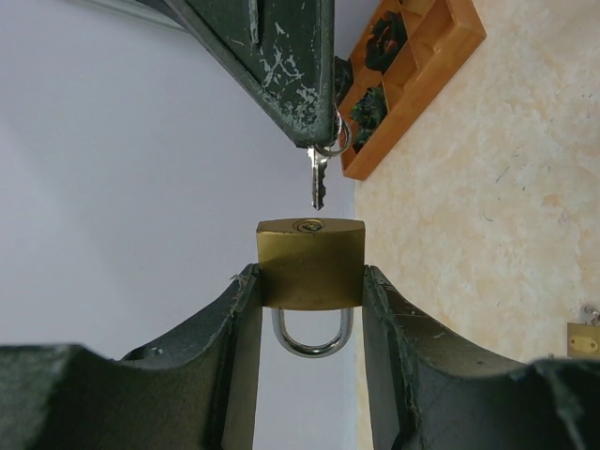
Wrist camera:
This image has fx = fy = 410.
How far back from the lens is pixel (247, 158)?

32.1 in

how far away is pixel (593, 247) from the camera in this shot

14.1 in

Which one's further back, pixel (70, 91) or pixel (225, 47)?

pixel (70, 91)

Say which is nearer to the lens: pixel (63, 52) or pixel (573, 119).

pixel (573, 119)

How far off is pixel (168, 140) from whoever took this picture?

30.2 in

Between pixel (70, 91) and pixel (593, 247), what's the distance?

31.9 in

